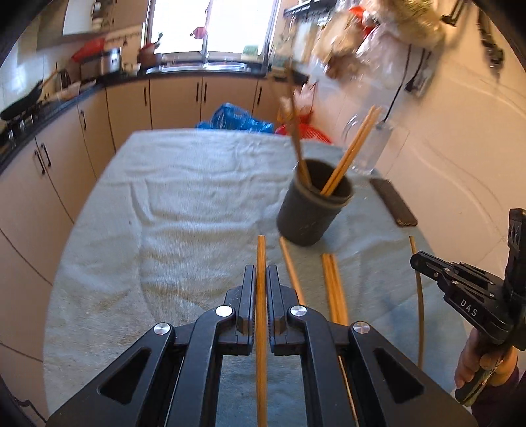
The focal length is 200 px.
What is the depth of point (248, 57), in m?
1.39
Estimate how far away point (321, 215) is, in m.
0.24
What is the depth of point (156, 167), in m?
0.35
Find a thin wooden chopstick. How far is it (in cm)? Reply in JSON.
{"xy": [293, 276], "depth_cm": 25.0}
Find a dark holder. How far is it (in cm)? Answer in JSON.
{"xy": [305, 215], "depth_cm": 24.9}
